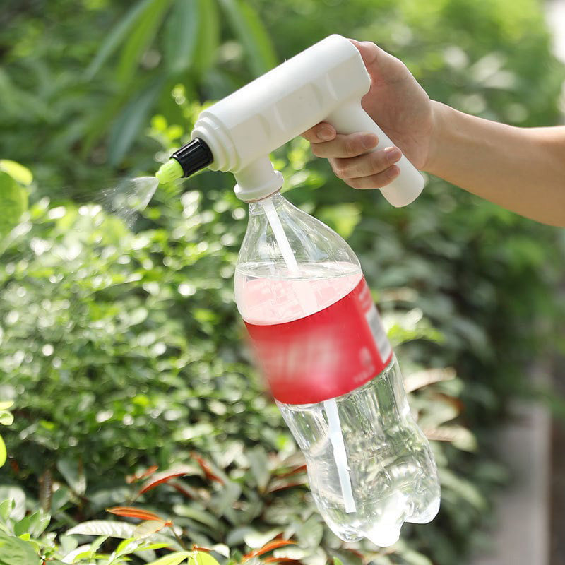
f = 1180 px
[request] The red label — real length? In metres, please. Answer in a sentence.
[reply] From one end to the other, the red label is roughly 0.11 meters.
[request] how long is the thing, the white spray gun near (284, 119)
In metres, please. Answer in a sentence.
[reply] In real life, the white spray gun near (284, 119) is about 0.19 meters long.
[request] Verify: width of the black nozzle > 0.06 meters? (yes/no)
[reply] no
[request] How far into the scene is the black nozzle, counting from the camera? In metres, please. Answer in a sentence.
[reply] From the lens, the black nozzle is about 0.95 meters away.
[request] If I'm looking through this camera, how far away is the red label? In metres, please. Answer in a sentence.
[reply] The estimated depth of the red label from the camera is 1.01 meters.
